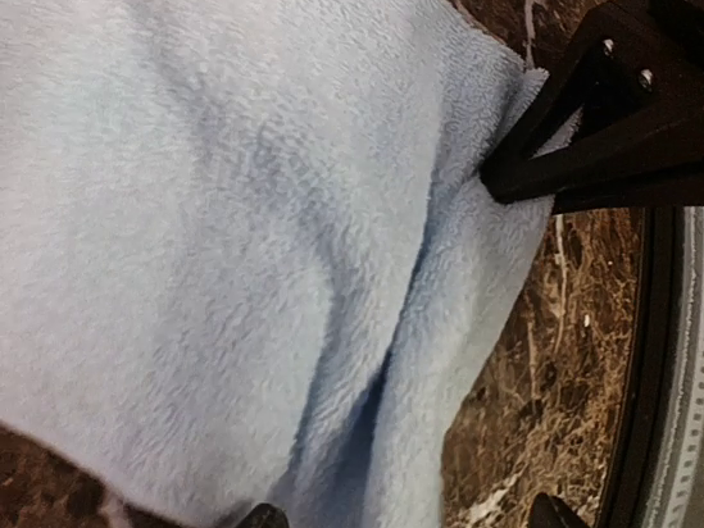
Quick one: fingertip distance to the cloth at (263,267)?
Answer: 7.3 centimetres
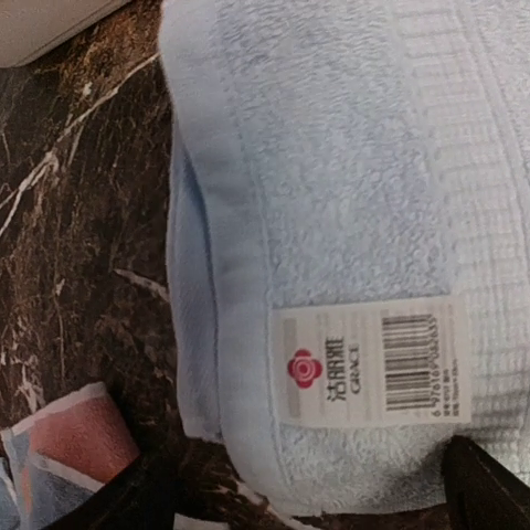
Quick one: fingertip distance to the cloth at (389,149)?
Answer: 8.9 centimetres
